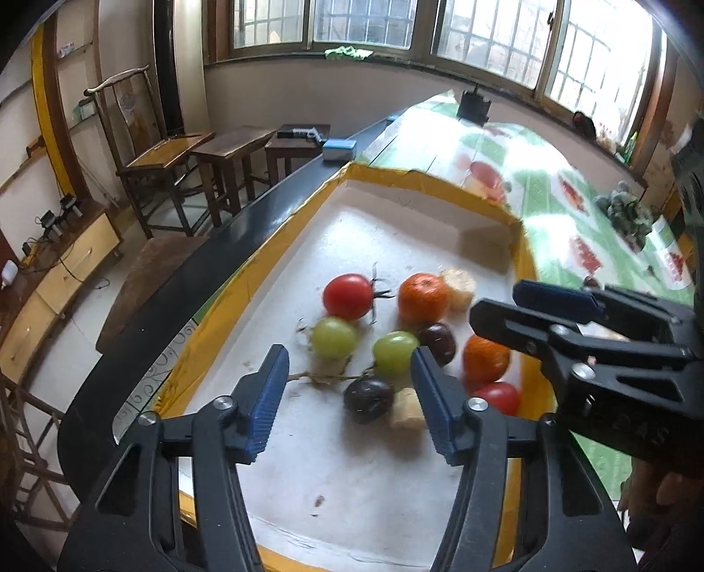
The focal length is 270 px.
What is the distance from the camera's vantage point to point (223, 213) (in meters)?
1.37

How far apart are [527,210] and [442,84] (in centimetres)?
106.2

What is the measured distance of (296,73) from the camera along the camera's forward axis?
44.05 inches

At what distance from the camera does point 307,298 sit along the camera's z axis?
0.611 ft

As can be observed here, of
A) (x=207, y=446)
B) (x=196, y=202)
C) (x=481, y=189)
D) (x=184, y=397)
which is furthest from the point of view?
(x=196, y=202)

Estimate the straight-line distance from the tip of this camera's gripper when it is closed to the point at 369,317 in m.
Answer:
0.06

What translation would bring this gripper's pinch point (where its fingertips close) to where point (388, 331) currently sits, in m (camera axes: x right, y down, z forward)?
(0.027, -0.005, 0.049)

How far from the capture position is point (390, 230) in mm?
239

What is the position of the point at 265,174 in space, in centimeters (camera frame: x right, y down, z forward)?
(-50.3, -68.1, 148.7)

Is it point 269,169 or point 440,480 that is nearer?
point 440,480

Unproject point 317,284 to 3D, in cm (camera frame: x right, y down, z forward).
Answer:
(-2.2, -0.2, 19.4)

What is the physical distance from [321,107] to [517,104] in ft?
3.29

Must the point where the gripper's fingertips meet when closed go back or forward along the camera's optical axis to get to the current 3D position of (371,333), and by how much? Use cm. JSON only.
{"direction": "forward", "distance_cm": 4.6}

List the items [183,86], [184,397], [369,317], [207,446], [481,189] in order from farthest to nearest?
[183,86] > [481,189] > [369,317] > [184,397] > [207,446]

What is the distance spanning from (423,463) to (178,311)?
194 mm

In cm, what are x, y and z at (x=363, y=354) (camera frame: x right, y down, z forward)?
(0.9, 4.2, 16.7)

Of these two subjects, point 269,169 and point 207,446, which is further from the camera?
point 269,169

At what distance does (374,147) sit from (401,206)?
10.0 centimetres

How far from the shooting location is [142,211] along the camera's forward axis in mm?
1238

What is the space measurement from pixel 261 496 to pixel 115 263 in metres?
1.61

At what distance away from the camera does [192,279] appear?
193mm

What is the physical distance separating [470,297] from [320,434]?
0.465 feet

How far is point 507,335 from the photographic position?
0.10m

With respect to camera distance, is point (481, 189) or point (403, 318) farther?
point (481, 189)

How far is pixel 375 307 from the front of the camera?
19.0 cm

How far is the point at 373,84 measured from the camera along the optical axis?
3.482 ft

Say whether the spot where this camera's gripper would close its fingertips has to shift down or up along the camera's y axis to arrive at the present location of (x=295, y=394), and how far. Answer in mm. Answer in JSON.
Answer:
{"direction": "down", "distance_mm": 27}
